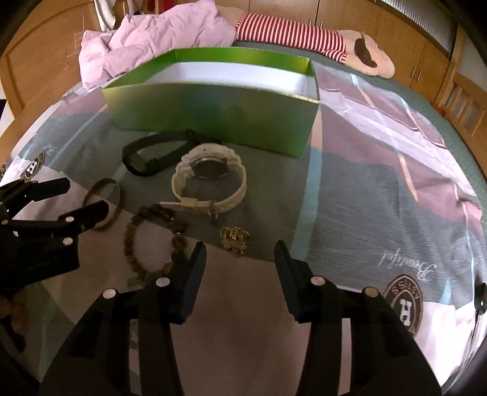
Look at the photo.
Query: Distance, the black strap located at (139, 167) to the green box located at (256, 98) in cm? Answer in a sentence.
Result: The straight-line distance between the black strap located at (139, 167) and the green box located at (256, 98) is 13.2 cm.
Query: Estimate the distance from the camera to the black strap located at (139, 167). [cm] Answer in a sentence.
Result: The depth of the black strap located at (139, 167) is 17.0 cm.
Query: need width of the small charm located at (234, 237)
[cm] Answer in a sentence.
Result: The width across the small charm located at (234, 237) works out to 1.9 cm.
